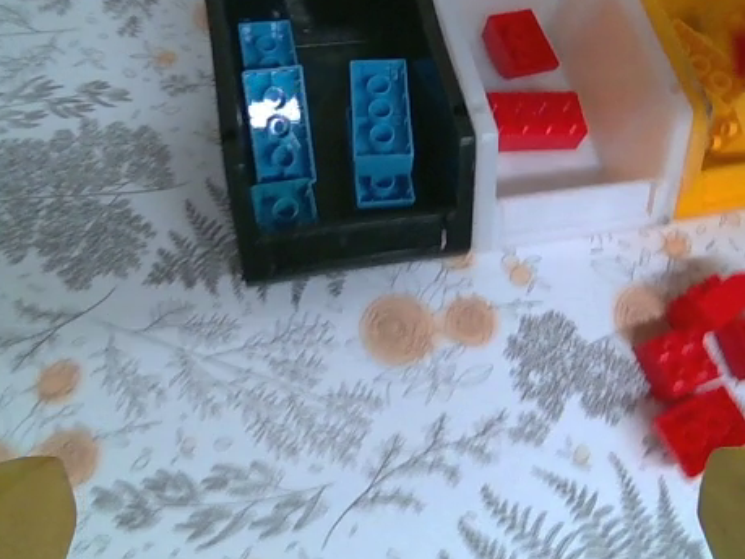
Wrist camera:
Question: Is the black container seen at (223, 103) to the gripper's left or to its right? Use a full sentence.
Answer: From the hand's current position, the black container is to the left.

Question: Tell me the distance from the viewpoint to the black container. Tell me briefly.
Answer: The black container is at a depth of 11.7 inches.

